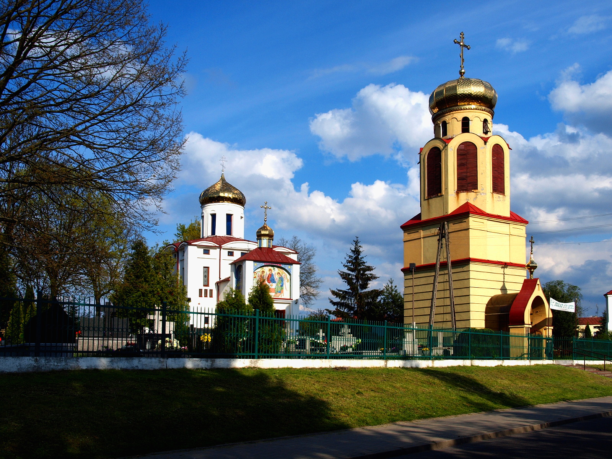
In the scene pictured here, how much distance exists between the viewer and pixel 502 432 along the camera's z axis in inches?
438

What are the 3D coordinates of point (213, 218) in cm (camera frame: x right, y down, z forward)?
(-846, -96, 5381)

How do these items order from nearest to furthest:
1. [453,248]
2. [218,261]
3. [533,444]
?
[533,444], [453,248], [218,261]

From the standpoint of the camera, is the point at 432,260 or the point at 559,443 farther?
the point at 432,260

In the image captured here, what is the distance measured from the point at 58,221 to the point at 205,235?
109 feet

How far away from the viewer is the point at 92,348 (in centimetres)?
1247

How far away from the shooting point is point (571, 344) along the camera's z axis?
2981cm

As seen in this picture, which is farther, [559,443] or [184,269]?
[184,269]

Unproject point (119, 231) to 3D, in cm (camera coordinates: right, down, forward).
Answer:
(-461, 4, 1462)

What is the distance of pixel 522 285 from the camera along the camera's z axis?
31594 millimetres

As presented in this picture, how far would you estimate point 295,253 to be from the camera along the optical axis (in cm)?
5209

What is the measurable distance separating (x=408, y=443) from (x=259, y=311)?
6599 millimetres

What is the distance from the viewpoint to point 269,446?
29.5ft

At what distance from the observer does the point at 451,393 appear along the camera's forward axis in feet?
51.4

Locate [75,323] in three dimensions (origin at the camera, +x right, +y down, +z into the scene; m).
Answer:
(-4.68, 1.90, 11.96)

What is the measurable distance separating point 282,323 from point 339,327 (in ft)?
7.42

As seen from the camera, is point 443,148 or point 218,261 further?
point 218,261

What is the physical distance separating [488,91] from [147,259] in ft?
75.8

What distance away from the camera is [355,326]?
59.1ft

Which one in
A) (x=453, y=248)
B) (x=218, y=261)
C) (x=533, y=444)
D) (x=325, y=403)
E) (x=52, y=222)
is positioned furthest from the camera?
(x=218, y=261)

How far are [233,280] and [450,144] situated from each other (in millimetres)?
22543

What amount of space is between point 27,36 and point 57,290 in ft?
29.9

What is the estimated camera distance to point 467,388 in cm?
1697
